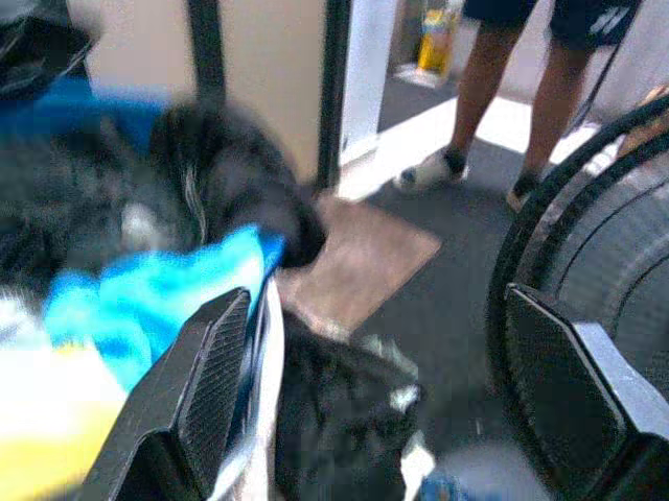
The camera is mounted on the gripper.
1. At what distance from the camera does pixel (313, 71) appear?
Options: 91 inches | 41 inches | 61 inches
41 inches
2. How far away from the viewer does pixel (322, 433) sit?
Options: 10 inches | 16 inches | 42 inches | 26 inches
16 inches
3. How far is pixel (322, 433) to pixel (184, 370)?
Options: 15 inches | 10 inches
15 inches
